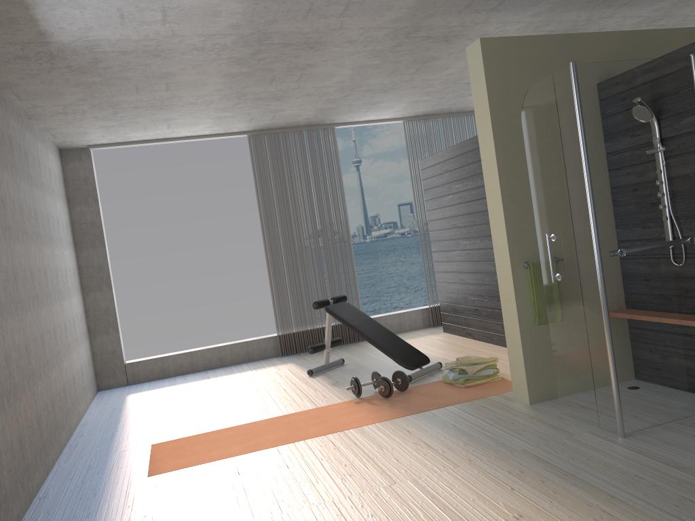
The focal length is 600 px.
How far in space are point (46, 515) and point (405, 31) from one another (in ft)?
12.9

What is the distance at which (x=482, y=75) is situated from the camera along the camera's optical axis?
13.4ft

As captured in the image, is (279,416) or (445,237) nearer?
(279,416)

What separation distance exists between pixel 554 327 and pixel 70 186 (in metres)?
5.50

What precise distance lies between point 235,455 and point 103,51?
2.81 meters

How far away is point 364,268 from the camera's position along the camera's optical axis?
37575 mm

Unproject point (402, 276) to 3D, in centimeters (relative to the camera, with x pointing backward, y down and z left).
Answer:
(-3705, 98, -336)

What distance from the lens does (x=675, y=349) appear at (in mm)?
3420

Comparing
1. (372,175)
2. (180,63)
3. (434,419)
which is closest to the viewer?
(434,419)

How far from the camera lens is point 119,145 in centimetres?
682

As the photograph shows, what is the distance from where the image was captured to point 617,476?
2862 millimetres

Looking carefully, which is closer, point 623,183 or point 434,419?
point 623,183

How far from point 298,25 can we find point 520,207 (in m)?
1.94

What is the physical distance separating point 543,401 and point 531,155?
169 cm

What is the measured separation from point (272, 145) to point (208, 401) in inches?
128

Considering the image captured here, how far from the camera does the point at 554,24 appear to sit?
4.80 metres

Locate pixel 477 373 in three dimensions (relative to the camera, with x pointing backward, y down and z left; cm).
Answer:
(-480, 90, -104)

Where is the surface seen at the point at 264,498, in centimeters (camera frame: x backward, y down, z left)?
(-320, 127, 44)

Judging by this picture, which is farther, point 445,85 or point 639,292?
point 445,85

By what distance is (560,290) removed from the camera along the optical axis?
3644mm

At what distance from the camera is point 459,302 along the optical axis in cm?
690

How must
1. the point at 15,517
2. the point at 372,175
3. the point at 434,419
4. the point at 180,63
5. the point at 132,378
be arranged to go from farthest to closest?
1. the point at 372,175
2. the point at 132,378
3. the point at 180,63
4. the point at 434,419
5. the point at 15,517

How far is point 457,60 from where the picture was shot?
5454 mm
